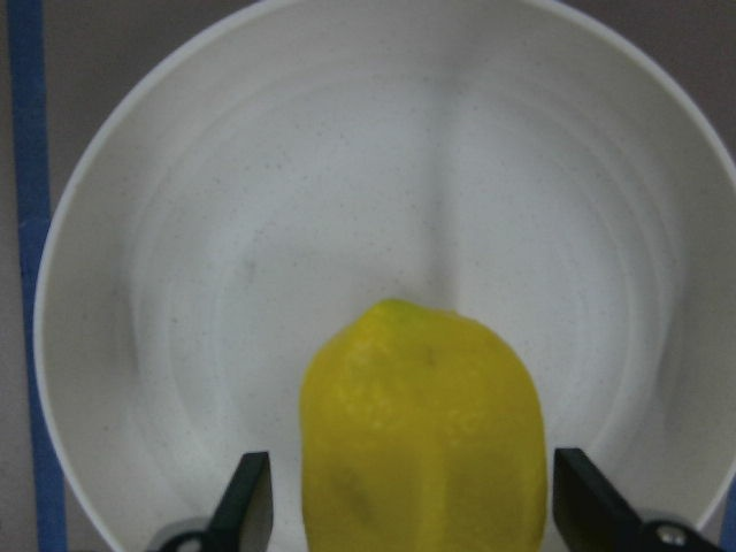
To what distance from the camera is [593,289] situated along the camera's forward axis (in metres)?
0.17

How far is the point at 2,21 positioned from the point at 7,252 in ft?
0.22

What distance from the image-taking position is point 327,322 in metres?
0.17

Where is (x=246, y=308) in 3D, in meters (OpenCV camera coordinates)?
(-0.038, 0.010, 0.165)

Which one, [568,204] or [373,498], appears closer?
[373,498]

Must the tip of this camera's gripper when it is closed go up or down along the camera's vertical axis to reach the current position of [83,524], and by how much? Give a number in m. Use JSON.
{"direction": "down", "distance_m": 0.027}

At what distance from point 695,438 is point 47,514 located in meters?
0.21

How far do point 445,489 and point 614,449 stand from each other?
0.293 ft

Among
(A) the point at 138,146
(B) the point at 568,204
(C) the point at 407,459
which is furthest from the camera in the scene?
(B) the point at 568,204

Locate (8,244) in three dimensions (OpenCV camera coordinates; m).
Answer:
(-0.111, -0.010, 0.163)

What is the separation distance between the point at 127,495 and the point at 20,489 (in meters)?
0.05

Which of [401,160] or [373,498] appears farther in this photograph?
[401,160]

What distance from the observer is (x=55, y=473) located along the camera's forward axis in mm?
178

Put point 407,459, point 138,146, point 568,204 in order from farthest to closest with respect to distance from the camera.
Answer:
point 568,204 → point 138,146 → point 407,459

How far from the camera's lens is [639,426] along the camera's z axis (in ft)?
0.56

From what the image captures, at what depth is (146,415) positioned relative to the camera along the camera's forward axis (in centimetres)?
16.5

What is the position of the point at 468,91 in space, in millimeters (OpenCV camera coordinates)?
(28, -52, 152)

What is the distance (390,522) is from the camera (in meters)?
0.11

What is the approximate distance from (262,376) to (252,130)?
2.95 inches

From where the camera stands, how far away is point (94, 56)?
15.4cm

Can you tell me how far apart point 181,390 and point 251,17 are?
4.33 inches

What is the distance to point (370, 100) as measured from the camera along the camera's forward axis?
153mm

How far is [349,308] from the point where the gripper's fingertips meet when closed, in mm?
51

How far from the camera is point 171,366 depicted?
166 millimetres

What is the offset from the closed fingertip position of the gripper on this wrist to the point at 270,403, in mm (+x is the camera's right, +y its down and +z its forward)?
(-43, -17, 10)

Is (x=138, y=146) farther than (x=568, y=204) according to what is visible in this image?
No

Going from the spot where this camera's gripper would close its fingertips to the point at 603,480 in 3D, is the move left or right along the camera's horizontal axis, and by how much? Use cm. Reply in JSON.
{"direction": "right", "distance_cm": 4.4}
